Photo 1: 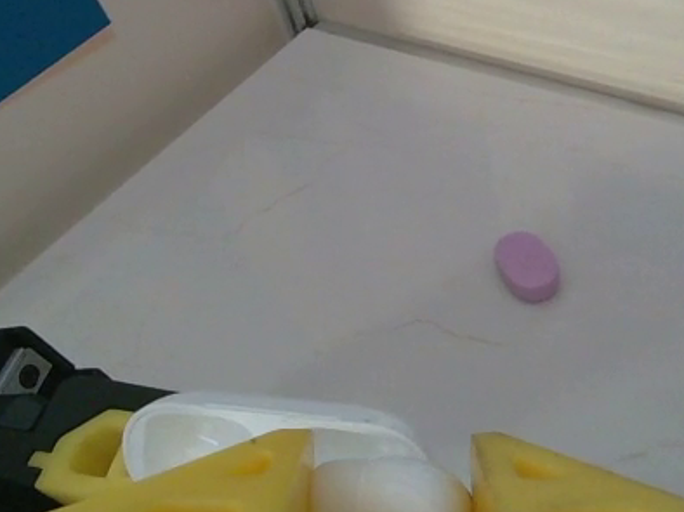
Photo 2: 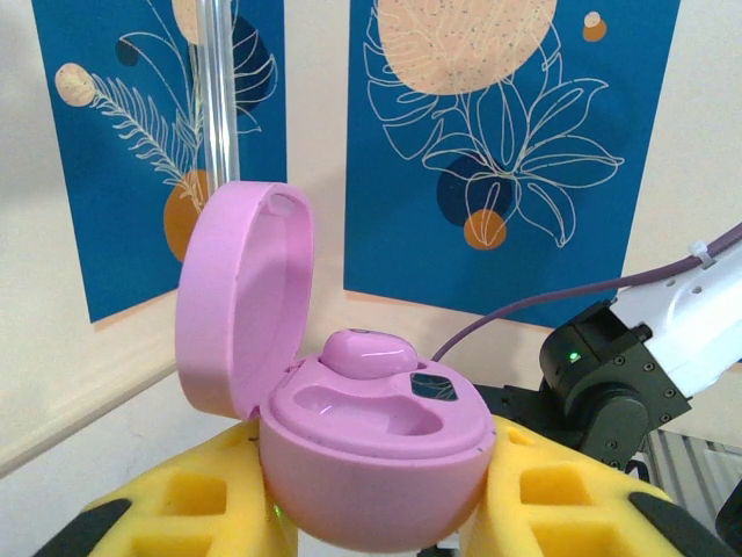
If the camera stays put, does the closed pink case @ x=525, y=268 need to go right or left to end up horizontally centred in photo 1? Left
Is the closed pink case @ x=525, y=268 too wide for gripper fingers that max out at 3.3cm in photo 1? Yep
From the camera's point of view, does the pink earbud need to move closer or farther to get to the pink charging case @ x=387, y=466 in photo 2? Closer
